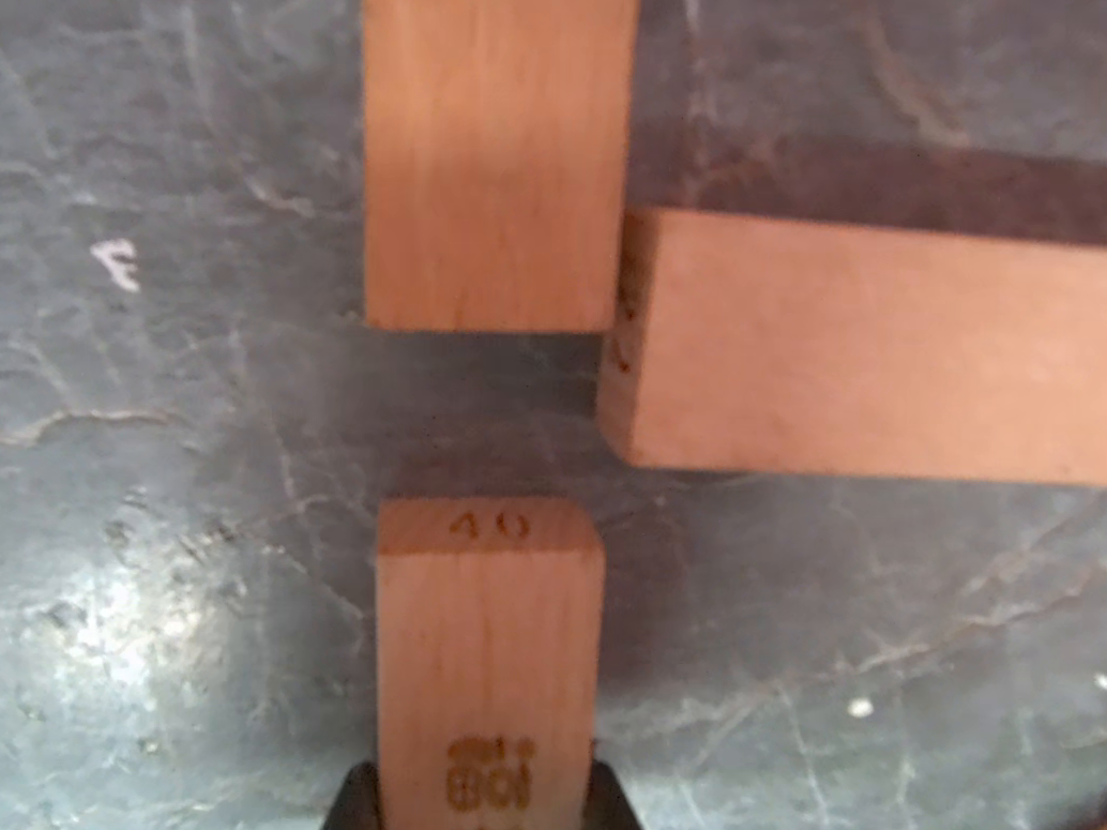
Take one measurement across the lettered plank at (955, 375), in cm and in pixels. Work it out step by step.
Physical size ≈ 2.5 cm
Edge pixels: (946, 477), (968, 236)
Size in the image = √((968 - 946)² + (477 - 236)²) = 242 px
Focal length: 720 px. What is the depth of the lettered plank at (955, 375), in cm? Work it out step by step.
Distance from the camera = focal length · physical size / size in the image = 720 · 2.5 / 242 = 7.4 cm
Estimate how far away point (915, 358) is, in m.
0.077
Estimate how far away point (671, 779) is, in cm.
10.6
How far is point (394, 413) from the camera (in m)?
0.088
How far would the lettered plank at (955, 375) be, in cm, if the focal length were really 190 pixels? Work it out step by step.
Distance from the camera = focal length · physical size / size in the image = 190 · 2.5 / 242 = 2.0 cm
